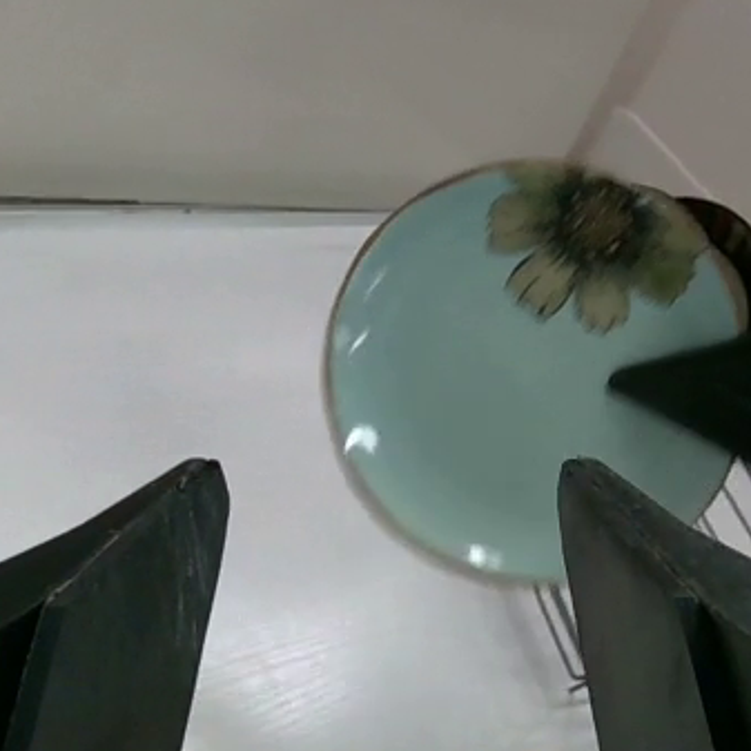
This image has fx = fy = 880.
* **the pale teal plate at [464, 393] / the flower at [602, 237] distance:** 97 millimetres
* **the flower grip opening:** 63 millimetres
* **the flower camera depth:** 407 millimetres
